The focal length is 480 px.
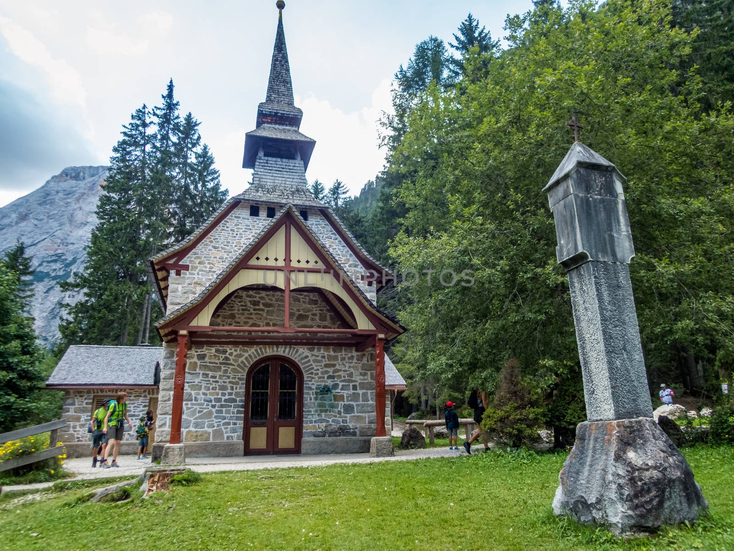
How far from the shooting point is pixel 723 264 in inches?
387

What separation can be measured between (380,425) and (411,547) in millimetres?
6700

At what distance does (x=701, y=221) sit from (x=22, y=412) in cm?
1695

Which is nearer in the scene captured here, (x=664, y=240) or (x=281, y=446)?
(x=664, y=240)

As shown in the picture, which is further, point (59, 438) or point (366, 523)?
point (59, 438)

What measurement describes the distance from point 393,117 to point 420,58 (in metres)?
6.20

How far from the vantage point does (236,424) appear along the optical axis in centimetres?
1209

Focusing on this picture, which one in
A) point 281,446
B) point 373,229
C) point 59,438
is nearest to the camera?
point 281,446

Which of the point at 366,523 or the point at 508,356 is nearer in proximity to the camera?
the point at 366,523

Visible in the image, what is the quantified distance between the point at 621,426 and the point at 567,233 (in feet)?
6.58

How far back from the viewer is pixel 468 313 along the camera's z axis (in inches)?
458

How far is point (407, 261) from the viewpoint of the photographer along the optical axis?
11758 mm

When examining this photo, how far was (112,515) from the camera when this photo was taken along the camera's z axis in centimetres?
594

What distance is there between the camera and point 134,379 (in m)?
16.7

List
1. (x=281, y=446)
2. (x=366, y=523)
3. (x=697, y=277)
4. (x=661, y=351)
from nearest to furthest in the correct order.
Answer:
1. (x=366, y=523)
2. (x=697, y=277)
3. (x=281, y=446)
4. (x=661, y=351)

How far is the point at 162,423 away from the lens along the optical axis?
11.6 m

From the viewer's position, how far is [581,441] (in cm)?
459

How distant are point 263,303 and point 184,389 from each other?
3.04 meters

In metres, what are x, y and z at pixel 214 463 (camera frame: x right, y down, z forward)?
(-3.16, 3.91, 9.95)

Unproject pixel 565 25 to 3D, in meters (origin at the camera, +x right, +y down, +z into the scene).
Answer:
(6.39, -8.04, 15.44)

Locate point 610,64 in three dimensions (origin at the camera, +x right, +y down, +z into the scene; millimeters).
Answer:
(6192, -5365, 12164)

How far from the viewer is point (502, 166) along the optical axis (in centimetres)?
1179

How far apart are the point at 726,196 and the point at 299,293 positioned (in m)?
10.2
